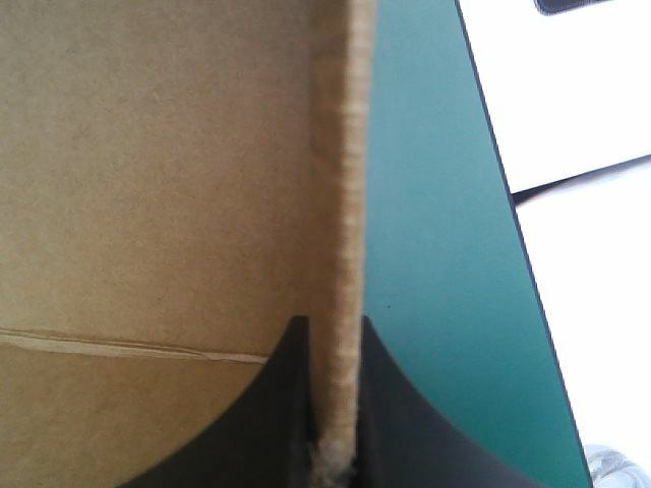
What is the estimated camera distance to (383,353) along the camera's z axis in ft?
0.326

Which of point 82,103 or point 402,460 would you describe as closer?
point 402,460

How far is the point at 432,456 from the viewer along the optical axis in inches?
2.62

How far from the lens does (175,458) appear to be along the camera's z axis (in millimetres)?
65

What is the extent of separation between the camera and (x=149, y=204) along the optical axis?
16.6cm

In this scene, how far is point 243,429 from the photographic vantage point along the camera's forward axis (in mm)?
73

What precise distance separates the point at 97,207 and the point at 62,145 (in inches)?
0.86

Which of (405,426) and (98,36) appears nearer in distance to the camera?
(405,426)

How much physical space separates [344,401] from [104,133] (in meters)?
0.117

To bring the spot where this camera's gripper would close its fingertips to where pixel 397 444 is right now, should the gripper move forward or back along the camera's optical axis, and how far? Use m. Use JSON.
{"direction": "back", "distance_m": 0.053}

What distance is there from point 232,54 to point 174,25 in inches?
0.74

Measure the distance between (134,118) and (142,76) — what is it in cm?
1.3

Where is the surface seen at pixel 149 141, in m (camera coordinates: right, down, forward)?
(-0.056, -0.025, 0.161)

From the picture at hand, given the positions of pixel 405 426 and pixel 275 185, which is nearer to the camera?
pixel 405 426

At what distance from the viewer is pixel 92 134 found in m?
0.160

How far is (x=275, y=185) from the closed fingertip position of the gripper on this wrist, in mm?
65

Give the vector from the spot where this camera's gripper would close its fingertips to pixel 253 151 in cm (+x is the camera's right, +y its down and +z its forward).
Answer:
(-2.4, -5.4, 4.1)

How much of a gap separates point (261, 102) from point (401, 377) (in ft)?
0.333

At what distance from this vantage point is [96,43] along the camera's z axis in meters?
0.154

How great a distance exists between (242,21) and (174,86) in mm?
29

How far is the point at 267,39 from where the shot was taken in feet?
0.513

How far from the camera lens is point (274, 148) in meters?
0.164

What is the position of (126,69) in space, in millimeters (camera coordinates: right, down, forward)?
(-61, -46, 156)

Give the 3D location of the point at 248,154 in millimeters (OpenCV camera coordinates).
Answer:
(-25, -22, 164)
